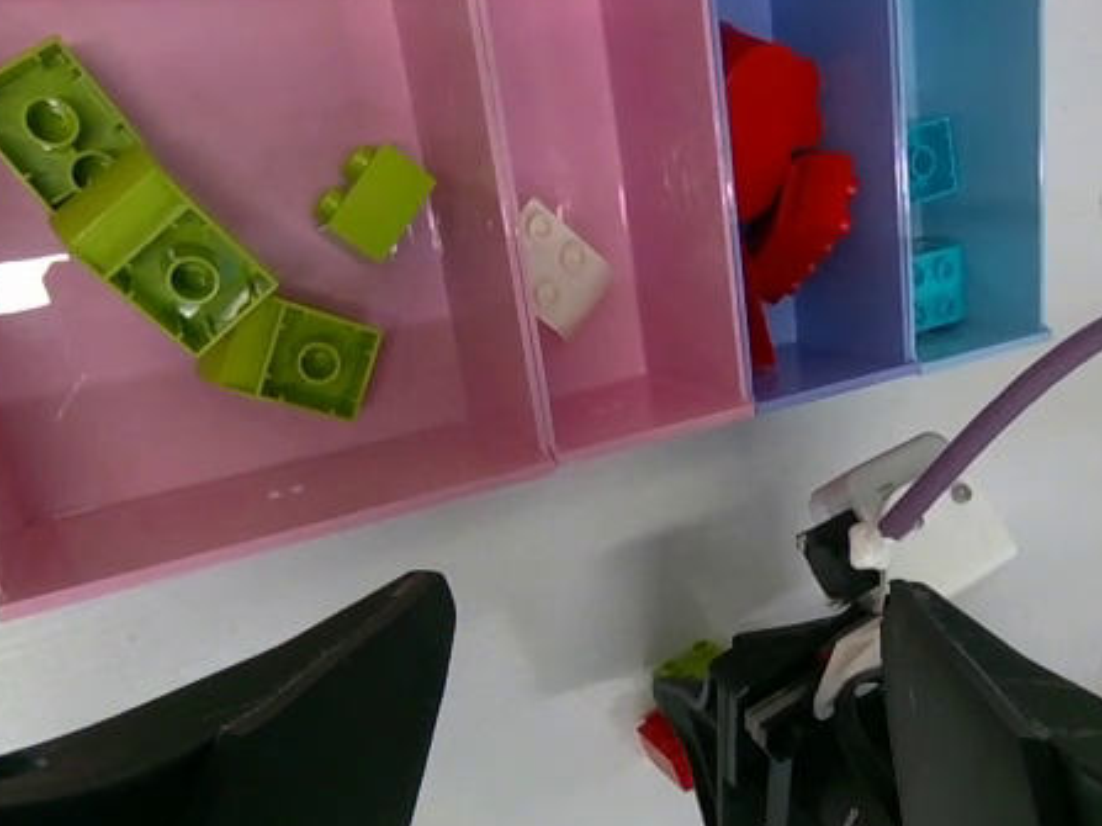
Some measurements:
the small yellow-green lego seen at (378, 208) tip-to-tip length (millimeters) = 32
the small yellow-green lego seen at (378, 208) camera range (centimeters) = 29
